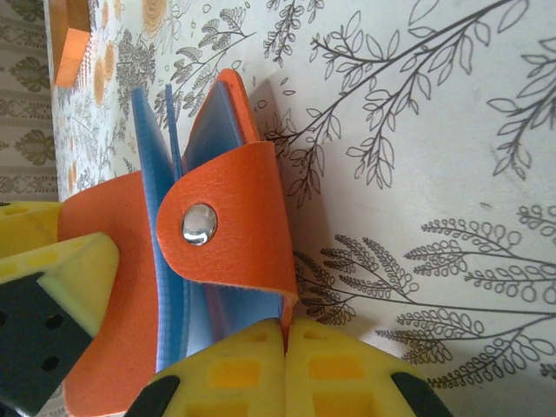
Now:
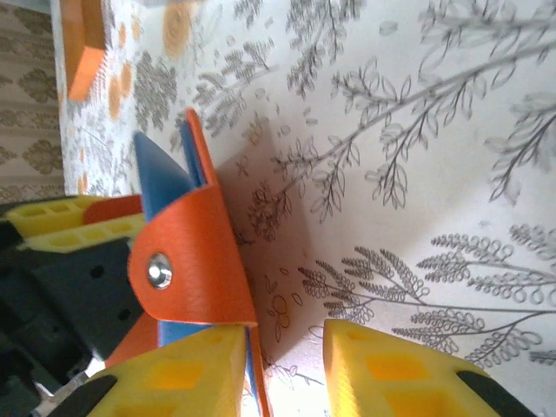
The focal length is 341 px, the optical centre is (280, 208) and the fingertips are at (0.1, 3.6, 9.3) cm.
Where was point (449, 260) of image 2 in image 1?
[442, 250]
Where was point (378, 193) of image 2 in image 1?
[361, 171]
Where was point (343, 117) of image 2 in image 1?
[323, 84]
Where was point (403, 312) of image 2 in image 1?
[388, 311]
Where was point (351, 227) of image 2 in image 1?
[331, 212]
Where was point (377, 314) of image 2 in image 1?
[359, 313]
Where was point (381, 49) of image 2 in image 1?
[366, 0]
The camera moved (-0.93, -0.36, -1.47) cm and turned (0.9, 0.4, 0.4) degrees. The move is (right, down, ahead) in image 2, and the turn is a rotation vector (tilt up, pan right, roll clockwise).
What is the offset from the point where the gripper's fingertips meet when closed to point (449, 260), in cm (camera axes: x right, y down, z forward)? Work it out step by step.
In image 1: (442, 250)
Lens distortion: small
Without the rotation = (442, 250) rotated by (-0.9, -0.4, -0.4) degrees = (440, 254)
Shift in x = 440 - 449 = -9 px, too small to triangulate
Estimated depth ≈ 8.5 cm
Right of the camera = (x - centre x) × depth / focal length = (449 - 280) × 8.5 / 341 = 4.2 cm
Down from the camera = (y - centre y) × depth / focal length = (260 - 208) × 8.5 / 341 = 1.3 cm
From the fingertips = (right, down, depth) - fingertips = (4.2, 1.3, 8.5) - (0.1, 3.6, 9.3) = (4.1, -2.3, -0.8) cm
Would the fingertips close on that exact spot? no
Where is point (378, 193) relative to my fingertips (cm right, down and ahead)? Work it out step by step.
In image 1: (361, 171)
Lens distortion: small
Without the rotation = (361, 171) rotated by (-0.9, -0.4, -0.4) degrees = (358, 176)
Shift in x = 358 - 378 = -20 px
Pixels from centre = 358 - 280 = 78 px
Depth = (focal length × move right - pixels from centre × move ahead) / shift = (341 × (-0.93) - 78 × (-1.47)) / (-20) = (-317.13 - (-114.66)) / (-20) = -202.47 / (-20) = 10.1 cm
Right of the camera = (x - centre x) × depth / focal length = (378 - 280) × 10.1 / 341 = 2.9 cm
Down from the camera = (y - centre y) × depth / focal length = (193 - 208) × 10.1 / 341 = -0.4 cm
From the fingertips = (right, down, depth) - fingertips = (2.9, -0.4, 10.1) - (0.1, 3.6, 9.3) = (2.8, -4.0, 0.8) cm
Would the fingertips close on that exact spot? no
